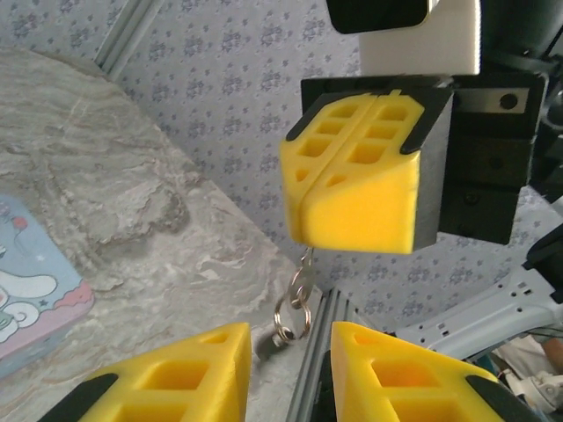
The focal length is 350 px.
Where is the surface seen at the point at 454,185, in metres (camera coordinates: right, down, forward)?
(0.069, -0.010, 0.135)

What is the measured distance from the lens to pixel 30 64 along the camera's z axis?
1.913 ft

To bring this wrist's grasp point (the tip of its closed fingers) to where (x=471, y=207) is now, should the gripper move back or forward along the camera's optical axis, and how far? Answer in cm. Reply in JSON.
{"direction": "forward", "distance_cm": 4.5}

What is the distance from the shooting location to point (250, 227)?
734mm

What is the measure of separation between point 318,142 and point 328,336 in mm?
581

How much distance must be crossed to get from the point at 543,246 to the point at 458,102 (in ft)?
1.117

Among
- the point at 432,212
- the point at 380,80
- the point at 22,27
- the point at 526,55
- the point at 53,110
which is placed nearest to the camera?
the point at 432,212

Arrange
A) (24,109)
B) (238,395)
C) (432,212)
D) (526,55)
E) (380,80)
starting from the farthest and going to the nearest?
1. (24,109)
2. (526,55)
3. (380,80)
4. (432,212)
5. (238,395)

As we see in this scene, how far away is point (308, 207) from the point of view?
0.092 meters

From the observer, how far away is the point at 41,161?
1.507 ft

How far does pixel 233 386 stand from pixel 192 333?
400 millimetres

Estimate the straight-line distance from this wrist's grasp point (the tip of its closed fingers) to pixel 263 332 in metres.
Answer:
0.468

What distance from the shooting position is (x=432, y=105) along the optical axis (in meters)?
0.106

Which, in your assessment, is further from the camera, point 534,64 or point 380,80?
point 534,64

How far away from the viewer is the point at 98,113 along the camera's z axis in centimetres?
62.6

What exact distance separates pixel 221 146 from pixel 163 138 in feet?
0.419

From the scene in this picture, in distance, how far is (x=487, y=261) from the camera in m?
0.649

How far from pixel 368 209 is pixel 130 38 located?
771mm

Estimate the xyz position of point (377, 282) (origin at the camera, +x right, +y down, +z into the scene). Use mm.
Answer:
(204, 149, 716)

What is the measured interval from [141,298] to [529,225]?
0.654m

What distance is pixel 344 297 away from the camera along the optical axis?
2.422 ft

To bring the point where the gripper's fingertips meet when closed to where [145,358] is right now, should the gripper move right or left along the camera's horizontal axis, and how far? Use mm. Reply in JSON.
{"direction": "left", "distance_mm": 30}

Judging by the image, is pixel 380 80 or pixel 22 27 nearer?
pixel 380 80

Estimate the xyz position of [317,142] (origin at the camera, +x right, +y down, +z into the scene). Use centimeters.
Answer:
(1.2, -2.2, 11.0)

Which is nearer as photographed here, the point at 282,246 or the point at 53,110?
the point at 53,110

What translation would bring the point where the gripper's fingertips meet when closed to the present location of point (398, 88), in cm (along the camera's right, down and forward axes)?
(3.9, -7.7, 2.7)

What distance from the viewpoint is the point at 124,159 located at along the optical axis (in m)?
0.589
